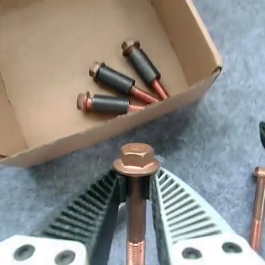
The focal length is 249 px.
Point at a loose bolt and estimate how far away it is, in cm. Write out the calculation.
Pixel: (259, 205)
Edges: (259, 251), (264, 167)
Size in pixels = sqrt((264 - 259)^2 + (251 - 167)^2) = 84 px
Real size: about 7.4 cm
Distance from the camera = focal length * real size / size in pixels = 249 * 7.4 / 84 = 21.9 cm
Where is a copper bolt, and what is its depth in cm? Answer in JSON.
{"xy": [136, 176], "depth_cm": 11.4}
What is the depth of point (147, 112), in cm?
21.2
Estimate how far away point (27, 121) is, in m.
0.247
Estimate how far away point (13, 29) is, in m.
0.276
